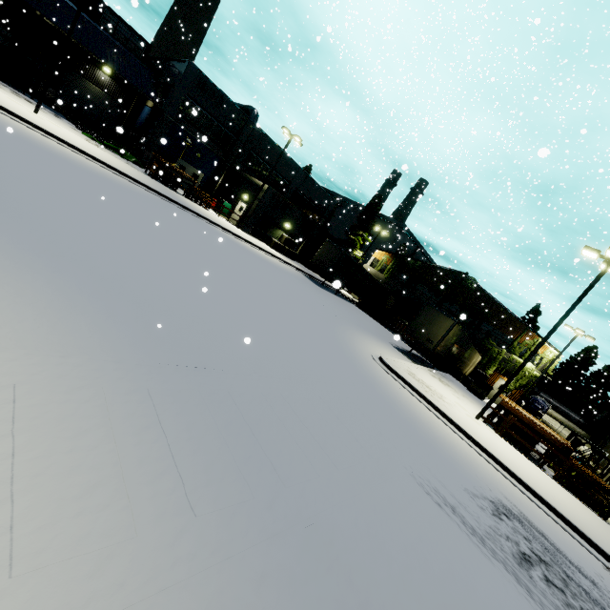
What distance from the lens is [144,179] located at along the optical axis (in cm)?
2062

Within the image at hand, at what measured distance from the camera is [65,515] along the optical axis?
247 cm

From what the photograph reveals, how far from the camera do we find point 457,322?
69.7 feet

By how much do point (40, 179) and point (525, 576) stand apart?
15.5 metres

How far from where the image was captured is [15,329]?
3.81m

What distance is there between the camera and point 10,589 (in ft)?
6.47

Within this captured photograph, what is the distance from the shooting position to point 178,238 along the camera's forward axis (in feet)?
42.6

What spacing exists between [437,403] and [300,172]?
34.3m

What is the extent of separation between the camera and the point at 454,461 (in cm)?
904

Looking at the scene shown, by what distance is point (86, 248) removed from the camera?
697 centimetres

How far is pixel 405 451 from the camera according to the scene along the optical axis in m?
7.60

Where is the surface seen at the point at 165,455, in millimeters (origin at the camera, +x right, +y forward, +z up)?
(-1604, 3504, -1725)

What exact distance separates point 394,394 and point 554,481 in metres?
9.15

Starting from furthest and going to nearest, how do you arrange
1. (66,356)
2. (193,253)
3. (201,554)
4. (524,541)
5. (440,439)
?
1. (193,253)
2. (440,439)
3. (524,541)
4. (66,356)
5. (201,554)

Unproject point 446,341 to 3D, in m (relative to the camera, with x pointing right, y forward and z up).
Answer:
(10.28, 22.16, -2.67)

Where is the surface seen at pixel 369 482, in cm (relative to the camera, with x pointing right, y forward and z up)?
(115, 547, -319)

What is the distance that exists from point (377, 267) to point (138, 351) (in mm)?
41081

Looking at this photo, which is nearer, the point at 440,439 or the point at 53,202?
the point at 53,202

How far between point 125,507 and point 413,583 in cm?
376

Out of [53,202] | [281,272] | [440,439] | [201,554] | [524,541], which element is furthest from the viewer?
[281,272]

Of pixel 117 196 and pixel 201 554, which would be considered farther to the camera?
pixel 117 196

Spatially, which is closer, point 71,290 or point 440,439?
point 71,290

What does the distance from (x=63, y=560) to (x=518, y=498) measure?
1191cm
